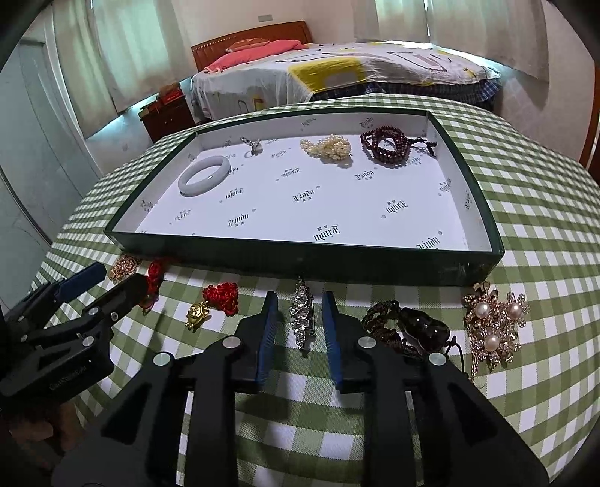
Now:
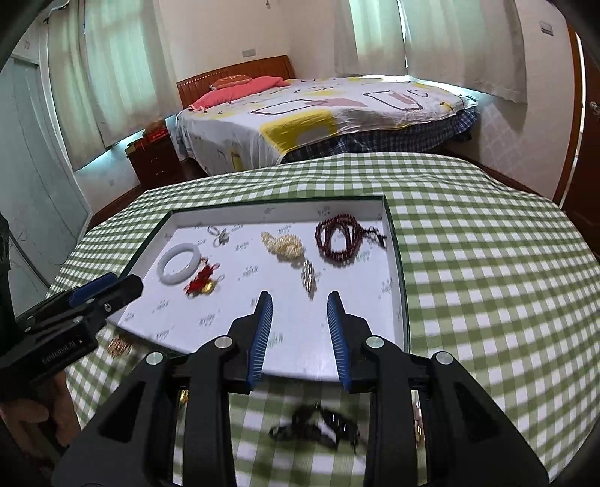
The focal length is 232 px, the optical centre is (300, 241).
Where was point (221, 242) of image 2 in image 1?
[254, 153]
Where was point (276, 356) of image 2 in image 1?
hidden
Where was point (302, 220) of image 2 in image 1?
[343, 133]
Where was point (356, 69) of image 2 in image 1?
[377, 35]
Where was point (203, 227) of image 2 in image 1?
[231, 145]
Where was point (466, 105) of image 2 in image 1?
[488, 75]
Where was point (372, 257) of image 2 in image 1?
[423, 162]
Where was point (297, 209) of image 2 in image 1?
[338, 120]
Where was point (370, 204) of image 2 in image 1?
[415, 118]
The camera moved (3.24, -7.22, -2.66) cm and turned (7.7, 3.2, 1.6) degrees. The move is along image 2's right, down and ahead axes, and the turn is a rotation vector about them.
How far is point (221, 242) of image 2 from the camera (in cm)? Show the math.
In image 1: (254, 153)
Lens distortion: too large to triangulate
Depth by eye ≈ 30.6 cm
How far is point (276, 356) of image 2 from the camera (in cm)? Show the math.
In image 1: hidden, so can't triangulate
Depth by eye ≈ 18.0 cm
